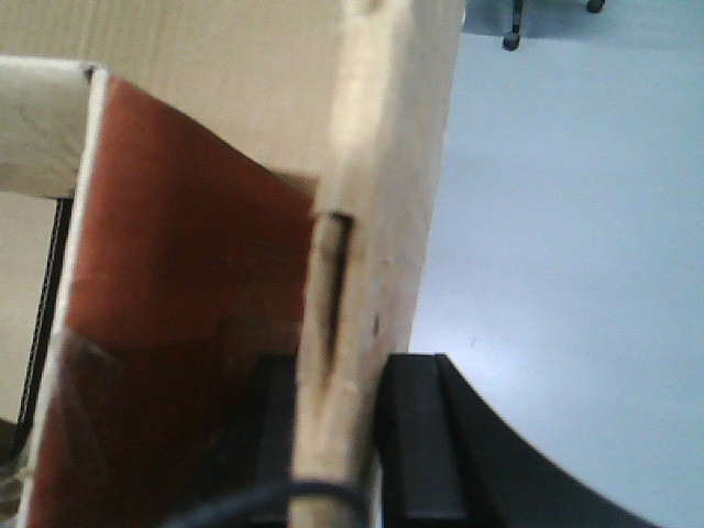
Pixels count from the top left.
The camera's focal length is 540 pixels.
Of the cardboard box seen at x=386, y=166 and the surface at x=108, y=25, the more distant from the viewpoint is the surface at x=108, y=25.
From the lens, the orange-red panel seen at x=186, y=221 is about 128 millimetres away.
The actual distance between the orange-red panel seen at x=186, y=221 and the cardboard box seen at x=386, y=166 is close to 60 millimetres.
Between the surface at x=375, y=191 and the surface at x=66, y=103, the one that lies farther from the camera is the surface at x=66, y=103.
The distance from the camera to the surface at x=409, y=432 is 86 millimetres.
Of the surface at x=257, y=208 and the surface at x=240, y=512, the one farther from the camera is the surface at x=257, y=208.
